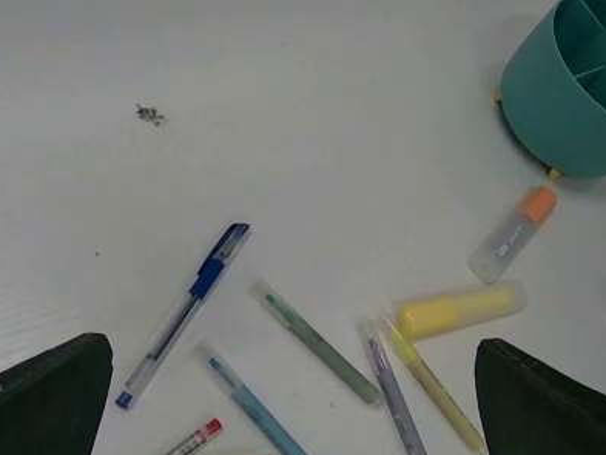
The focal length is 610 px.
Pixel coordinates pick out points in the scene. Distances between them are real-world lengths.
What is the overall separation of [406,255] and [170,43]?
24.7 centimetres

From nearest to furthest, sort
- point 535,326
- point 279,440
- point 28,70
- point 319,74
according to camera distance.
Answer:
1. point 279,440
2. point 28,70
3. point 535,326
4. point 319,74

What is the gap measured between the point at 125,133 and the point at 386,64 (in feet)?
0.800

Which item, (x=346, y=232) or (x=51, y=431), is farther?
(x=346, y=232)

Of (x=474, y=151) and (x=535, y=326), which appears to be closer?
(x=535, y=326)

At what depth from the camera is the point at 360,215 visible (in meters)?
0.468

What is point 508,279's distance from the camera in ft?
1.591

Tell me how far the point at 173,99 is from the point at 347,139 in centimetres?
14.0

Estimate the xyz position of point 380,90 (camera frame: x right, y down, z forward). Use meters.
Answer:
(0.067, -0.118, 0.533)

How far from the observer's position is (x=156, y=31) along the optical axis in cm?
48.5

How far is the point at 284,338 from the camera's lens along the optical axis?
1.324ft

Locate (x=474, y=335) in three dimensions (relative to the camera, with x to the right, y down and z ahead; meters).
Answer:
(0.130, 0.082, 0.452)

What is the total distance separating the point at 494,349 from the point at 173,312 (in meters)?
0.286

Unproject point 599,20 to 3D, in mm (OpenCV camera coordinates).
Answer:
(253, -176, 524)

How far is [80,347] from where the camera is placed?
0.132 metres

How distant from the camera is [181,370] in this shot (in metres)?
0.372

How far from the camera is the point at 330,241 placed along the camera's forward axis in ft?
1.472

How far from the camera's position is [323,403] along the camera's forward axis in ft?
1.282

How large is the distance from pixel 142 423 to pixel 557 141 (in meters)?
0.398

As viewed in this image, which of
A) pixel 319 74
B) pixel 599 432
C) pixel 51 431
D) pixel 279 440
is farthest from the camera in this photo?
pixel 319 74

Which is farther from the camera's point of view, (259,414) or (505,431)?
(259,414)

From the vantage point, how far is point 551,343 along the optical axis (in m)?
0.471

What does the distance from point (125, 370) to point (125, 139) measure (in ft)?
0.545
